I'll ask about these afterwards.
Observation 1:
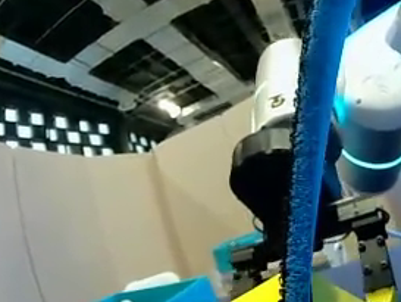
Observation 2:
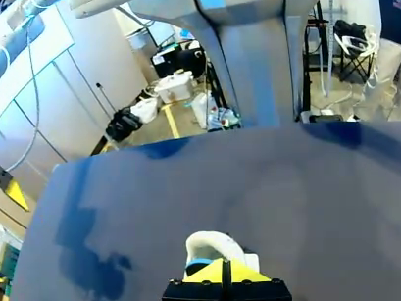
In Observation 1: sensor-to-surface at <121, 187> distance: 2.63 m
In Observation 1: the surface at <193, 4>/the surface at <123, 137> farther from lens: The surface at <123, 137>
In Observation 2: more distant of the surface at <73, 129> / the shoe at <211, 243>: The surface at <73, 129>
